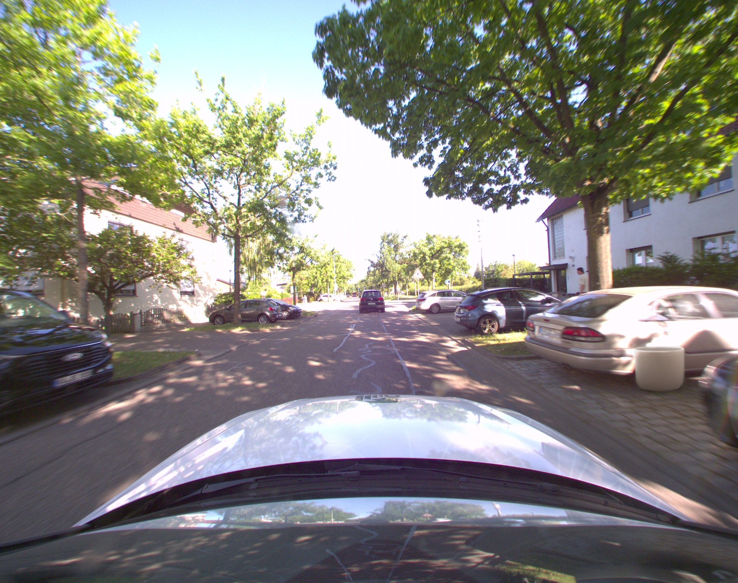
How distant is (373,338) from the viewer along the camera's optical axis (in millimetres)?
9005

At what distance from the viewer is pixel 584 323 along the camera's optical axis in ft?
13.2

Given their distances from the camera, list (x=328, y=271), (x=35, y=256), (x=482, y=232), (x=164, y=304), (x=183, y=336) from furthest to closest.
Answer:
(x=328, y=271)
(x=482, y=232)
(x=164, y=304)
(x=35, y=256)
(x=183, y=336)

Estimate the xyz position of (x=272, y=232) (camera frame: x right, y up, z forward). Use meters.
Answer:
(-4.69, 2.62, 12.68)

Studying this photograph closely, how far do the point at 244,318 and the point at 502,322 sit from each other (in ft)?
42.5

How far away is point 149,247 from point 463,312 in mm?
15075

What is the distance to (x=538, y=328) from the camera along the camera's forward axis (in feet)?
16.2

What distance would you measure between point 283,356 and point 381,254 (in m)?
40.5

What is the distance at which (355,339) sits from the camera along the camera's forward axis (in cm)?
897

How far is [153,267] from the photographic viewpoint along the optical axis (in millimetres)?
14422

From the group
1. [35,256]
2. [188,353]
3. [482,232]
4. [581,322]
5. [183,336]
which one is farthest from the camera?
[482,232]

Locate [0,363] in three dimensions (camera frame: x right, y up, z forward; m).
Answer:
(-4.74, -0.92, 3.50)

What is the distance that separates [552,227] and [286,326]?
68.4 ft

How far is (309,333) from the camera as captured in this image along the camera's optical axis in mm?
11024

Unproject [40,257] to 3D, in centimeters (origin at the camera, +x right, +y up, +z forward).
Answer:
(-1419, 135, 1175)

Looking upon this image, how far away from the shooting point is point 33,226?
30.6 ft

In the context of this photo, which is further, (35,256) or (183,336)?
(35,256)

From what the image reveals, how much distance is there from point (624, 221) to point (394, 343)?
1591 centimetres

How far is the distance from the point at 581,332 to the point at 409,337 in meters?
5.40

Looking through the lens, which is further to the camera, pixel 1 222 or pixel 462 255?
pixel 462 255

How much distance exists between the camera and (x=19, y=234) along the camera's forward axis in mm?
8509

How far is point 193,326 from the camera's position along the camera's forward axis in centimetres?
1497

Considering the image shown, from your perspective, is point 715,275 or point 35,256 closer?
point 715,275
